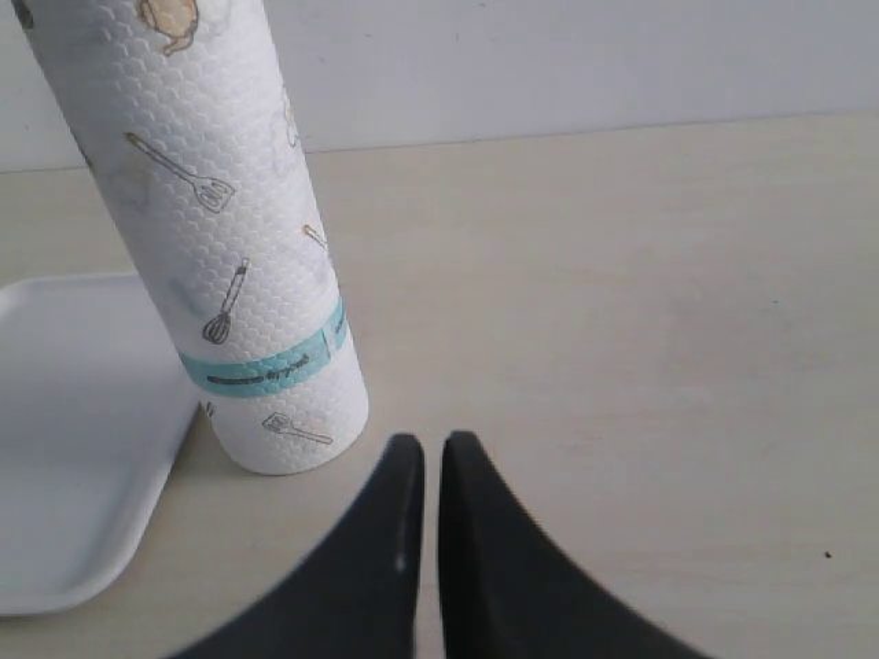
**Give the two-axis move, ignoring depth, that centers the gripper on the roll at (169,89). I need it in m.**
0.087 m to the left / 0.059 m up

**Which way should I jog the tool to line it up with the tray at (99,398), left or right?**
left

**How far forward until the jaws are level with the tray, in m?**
0.260 m

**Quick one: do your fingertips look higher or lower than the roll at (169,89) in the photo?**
lower

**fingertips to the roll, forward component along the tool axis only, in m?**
0.136 m

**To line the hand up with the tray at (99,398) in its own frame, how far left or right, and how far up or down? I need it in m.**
0.197 m to the left / 0.124 m down

